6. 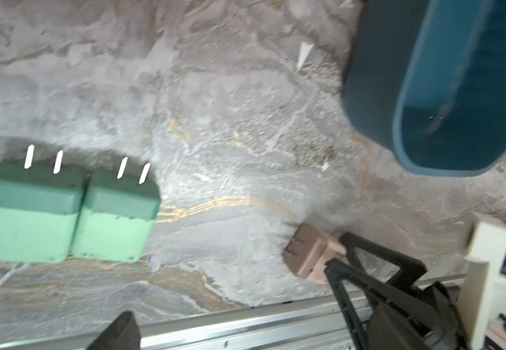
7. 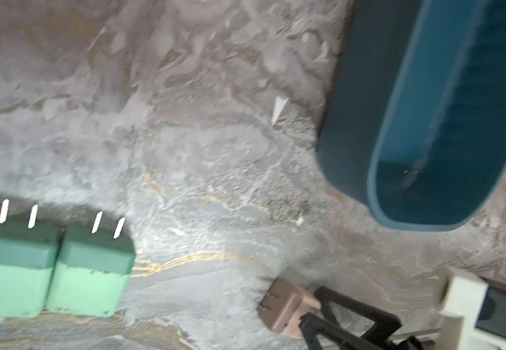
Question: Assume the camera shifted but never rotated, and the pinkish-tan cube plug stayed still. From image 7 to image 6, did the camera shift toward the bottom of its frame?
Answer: Yes.

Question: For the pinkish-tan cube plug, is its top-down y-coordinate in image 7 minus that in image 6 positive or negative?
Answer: Positive.

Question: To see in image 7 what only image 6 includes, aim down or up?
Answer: Down.

